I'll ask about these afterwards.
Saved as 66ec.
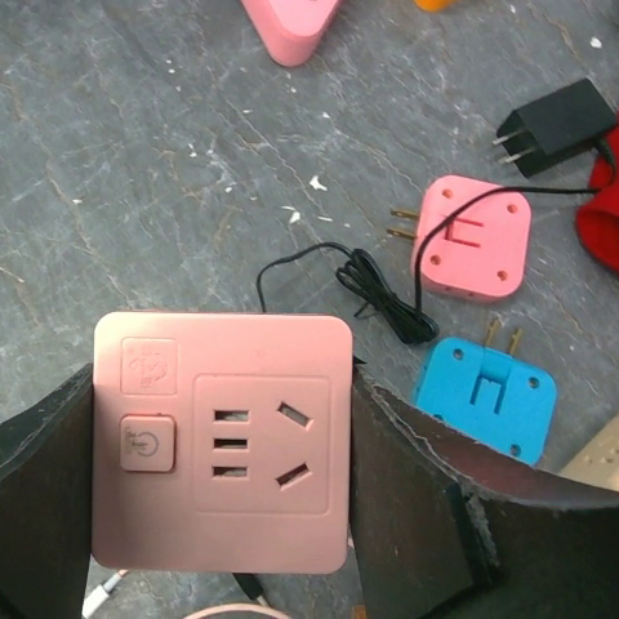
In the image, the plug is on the right.
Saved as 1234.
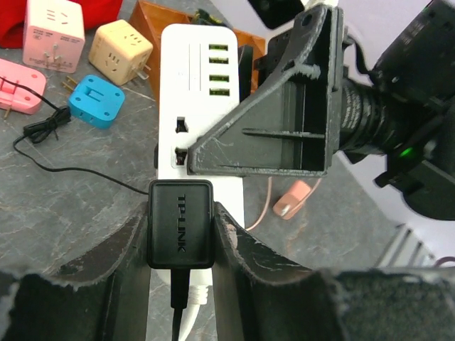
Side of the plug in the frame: left.
